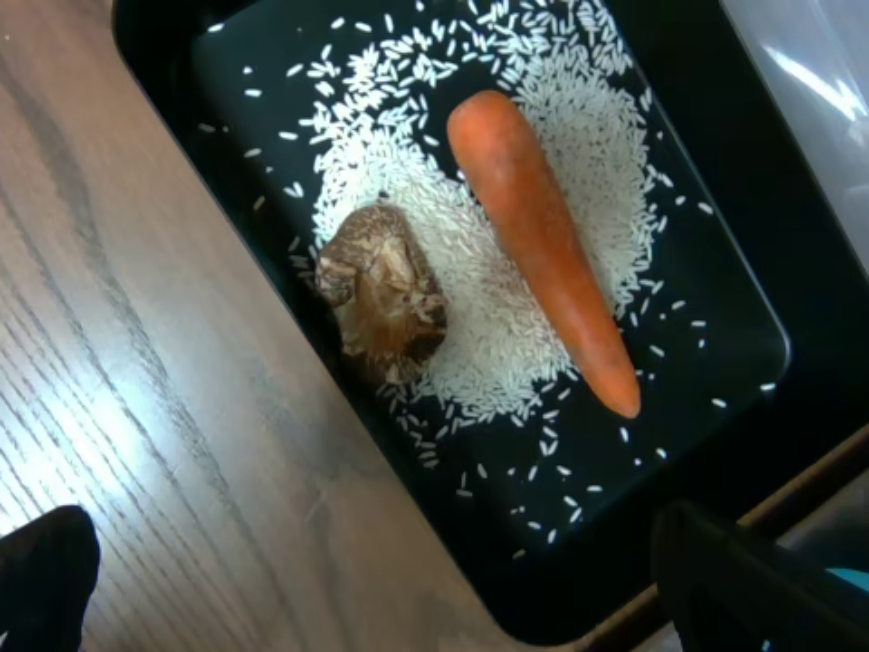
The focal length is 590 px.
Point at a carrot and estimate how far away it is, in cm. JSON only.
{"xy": [498, 151], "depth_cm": 20.8}
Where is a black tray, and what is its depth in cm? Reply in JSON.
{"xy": [799, 334], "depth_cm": 25.2}
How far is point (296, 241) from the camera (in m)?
0.226
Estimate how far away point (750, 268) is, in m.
0.255
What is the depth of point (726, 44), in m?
0.209
